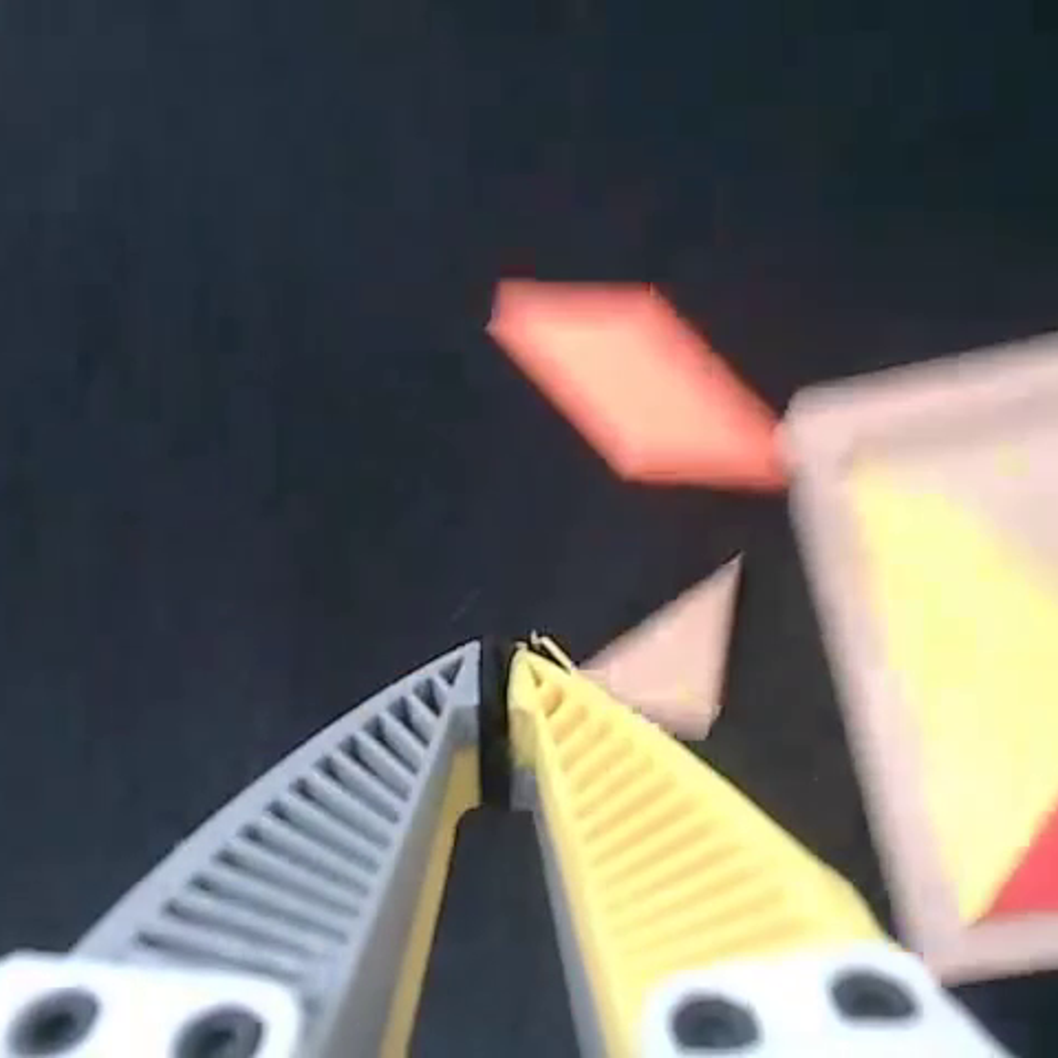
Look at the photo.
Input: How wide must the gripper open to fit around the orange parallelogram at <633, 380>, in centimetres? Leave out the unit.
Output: 3.3
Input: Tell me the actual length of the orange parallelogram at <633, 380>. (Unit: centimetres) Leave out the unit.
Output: 6.3
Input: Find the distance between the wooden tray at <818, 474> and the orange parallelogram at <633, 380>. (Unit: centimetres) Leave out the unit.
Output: 4.3
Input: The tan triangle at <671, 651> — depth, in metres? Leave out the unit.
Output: 0.204
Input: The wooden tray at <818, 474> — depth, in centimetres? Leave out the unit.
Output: 20.6
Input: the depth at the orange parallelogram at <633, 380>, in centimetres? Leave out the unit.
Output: 21.3
